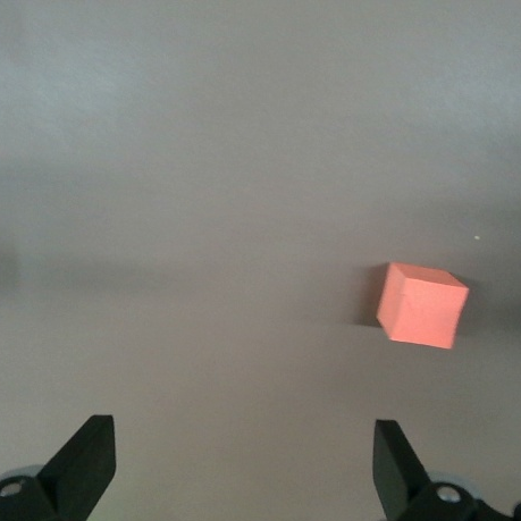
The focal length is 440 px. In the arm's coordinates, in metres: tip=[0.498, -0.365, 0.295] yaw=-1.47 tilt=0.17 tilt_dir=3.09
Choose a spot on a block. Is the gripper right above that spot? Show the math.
Block: at (423, 300)
Where the gripper would land: (270, 262)
Gap right in the picture ≈ 0.140 m
Gap up in the picture ≈ -0.022 m
Picture right, in the arm's axes = (cos(yaw), sin(yaw)) = (cos(-1.47), sin(-1.47)) = (0.101, -0.995)
Picture up, in the arm's axes = (-sin(yaw), cos(yaw)) = (0.995, 0.101)
Move = gap right · picture right + gap up · picture up = 0.140 · (0.101, -0.995) + (-0.022) · (0.995, 0.101) = (-0.008, -0.142) m
Goal = tip + move = (0.498, -0.365) + (-0.008, -0.142) = (0.490, -0.507) m
Distance to move = √((-0.008)² + (-0.142)²) = 0.142 m
Lined up (within 0.02 m)? 0.142 ≥ 0.02, so no
